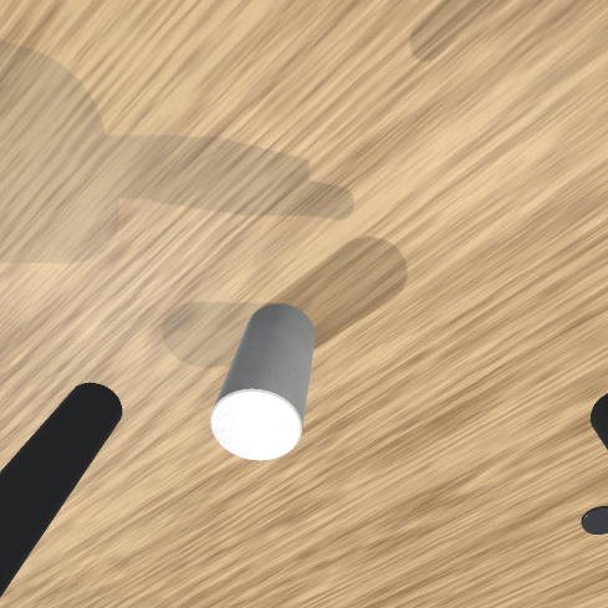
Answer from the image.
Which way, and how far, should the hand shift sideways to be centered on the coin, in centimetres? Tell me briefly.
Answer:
15.0 cm right, more or less.
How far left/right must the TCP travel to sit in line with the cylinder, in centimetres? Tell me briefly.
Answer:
Roughly 3.2 cm left for the cylinder.
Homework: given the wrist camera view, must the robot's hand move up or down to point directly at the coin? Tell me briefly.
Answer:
Down, toward the coin.
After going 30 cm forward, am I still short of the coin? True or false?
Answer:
False
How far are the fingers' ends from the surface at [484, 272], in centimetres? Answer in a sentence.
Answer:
Distance is 14.1 cm.
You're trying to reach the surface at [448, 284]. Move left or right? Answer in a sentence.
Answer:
Pretty sure it's right.
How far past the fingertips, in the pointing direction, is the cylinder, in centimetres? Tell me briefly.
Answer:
Still 6.1 cm.
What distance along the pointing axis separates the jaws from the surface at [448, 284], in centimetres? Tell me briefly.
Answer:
Looks like 12.6 cm.
